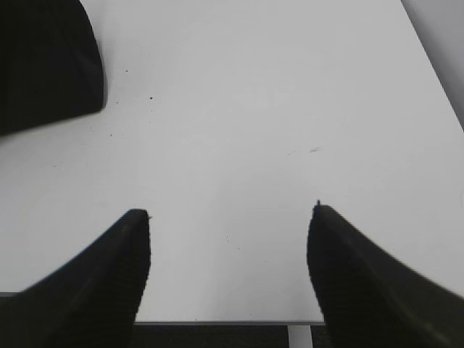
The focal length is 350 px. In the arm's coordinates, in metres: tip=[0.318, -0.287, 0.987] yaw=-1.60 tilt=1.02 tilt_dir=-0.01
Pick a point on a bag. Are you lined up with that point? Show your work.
Bag: at (44, 58)
Going straight down, the gripper lands at: (235, 336)
Gap right in the picture: about -0.197 m
Gap up in the picture: about 0.263 m
Picture right, in the arm's axes = (cos(yaw), sin(yaw)) = (cos(-1.60), sin(-1.60)) = (-0.029, -1.000)
Picture up, in the arm's axes = (-sin(yaw), cos(yaw)) = (1.000, -0.029)
Move = gap right * picture right + gap up * picture up = -0.197 * (-0.029, -1.000) + 0.263 * (1.000, -0.029) = (0.269, 0.189) m
New position = tip + move = (0.318, -0.287) + (0.269, 0.189) = (0.587, -0.098) m
Length of the move = sqrt(0.269^2 + 0.189^2) = 0.329 m
Lined up (within 0.02 m)? 0.329 >= 0.02, so no
